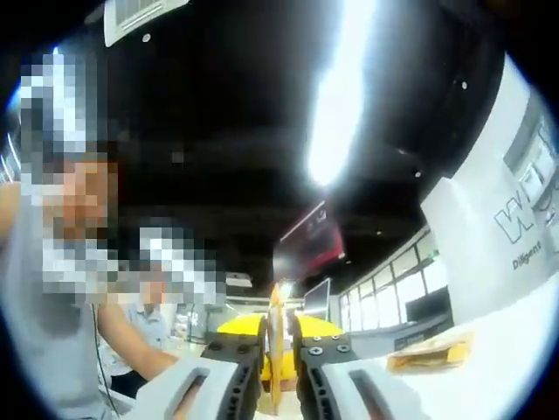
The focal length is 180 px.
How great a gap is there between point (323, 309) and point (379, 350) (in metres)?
1.793

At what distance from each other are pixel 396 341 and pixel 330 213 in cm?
187.0

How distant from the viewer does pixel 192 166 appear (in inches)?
83.64

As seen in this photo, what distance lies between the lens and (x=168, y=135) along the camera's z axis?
174.1 centimetres

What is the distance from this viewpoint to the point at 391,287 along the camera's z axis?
145.58 inches

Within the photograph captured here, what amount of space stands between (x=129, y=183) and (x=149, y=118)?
1216 mm

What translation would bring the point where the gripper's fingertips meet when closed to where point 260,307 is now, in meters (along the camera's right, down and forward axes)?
(-0.578, 2.185, 4.662)

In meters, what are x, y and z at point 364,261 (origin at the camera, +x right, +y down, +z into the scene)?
(2.063, 0.828, 4.146)

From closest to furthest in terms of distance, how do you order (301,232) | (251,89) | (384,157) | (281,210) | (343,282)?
1. (301,232)
2. (251,89)
3. (384,157)
4. (281,210)
5. (343,282)

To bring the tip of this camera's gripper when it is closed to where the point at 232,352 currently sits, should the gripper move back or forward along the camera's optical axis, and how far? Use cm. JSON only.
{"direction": "back", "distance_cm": 6.7}

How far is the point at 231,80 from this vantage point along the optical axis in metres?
1.365

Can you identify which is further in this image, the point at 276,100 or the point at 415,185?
the point at 415,185

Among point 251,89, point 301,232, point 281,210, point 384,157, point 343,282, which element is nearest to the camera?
point 301,232

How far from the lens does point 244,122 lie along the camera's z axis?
1769 millimetres

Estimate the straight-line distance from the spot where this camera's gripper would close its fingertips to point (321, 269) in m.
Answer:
0.677

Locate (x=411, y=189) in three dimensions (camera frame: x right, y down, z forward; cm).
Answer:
(212.0, -61.8, 237.6)

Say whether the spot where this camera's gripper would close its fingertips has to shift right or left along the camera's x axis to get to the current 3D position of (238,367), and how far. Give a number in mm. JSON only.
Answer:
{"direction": "left", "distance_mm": 27}

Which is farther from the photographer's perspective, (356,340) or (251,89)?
(356,340)

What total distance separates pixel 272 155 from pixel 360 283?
451.4 cm

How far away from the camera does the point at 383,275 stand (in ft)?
13.491

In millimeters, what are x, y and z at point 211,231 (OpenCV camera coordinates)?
(-1176, 66, 2973)

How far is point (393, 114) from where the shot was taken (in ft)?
5.131

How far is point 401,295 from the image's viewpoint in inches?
130.52

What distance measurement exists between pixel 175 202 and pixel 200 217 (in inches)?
18.72

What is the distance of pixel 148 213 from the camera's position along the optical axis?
8.332 feet

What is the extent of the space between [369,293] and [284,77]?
200.87 inches

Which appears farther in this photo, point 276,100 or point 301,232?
point 276,100
